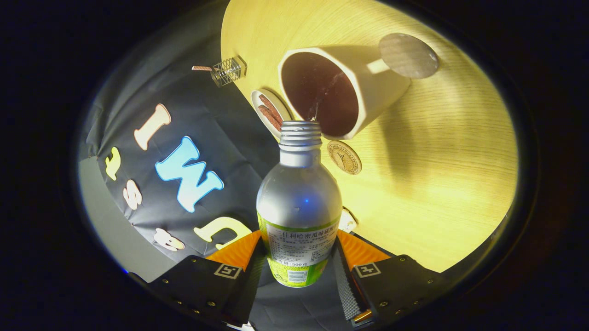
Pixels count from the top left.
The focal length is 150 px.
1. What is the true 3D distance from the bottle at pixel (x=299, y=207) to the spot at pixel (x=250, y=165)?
64.1cm
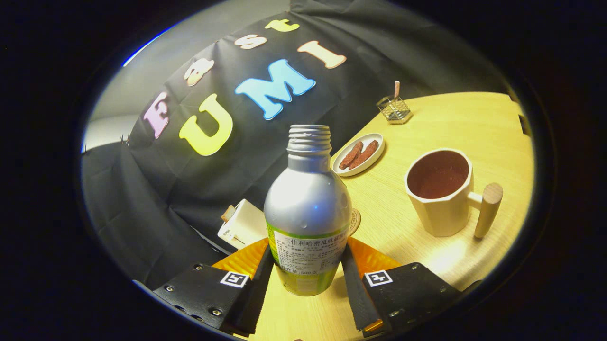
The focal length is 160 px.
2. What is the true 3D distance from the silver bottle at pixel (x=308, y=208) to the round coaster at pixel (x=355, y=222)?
26.0cm
